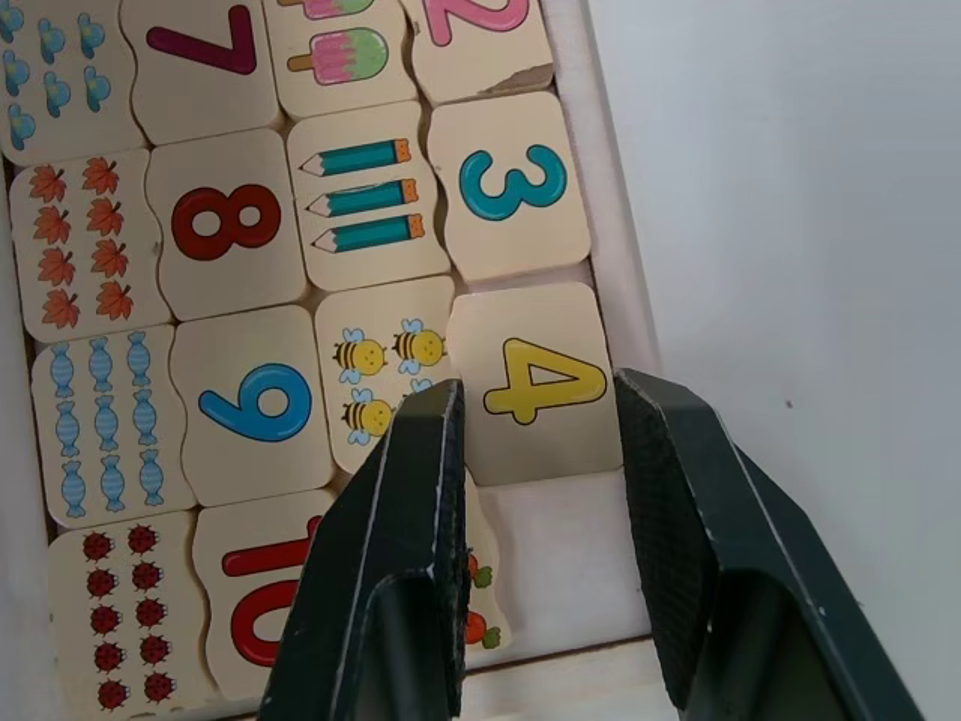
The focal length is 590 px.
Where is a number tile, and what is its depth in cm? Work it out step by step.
Location: (502, 158)
Endpoints: (491, 99), (524, 271)
Size in pixels = √((524 - 491)² + (271 - 99)²) = 175 px
True size ≈ 3.5 cm
Distance = focal length × true size / size in pixels = 590 × 3.5 / 175 = 11.8 cm
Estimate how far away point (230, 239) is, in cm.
11.4
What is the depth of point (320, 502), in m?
0.111
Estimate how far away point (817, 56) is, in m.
0.119
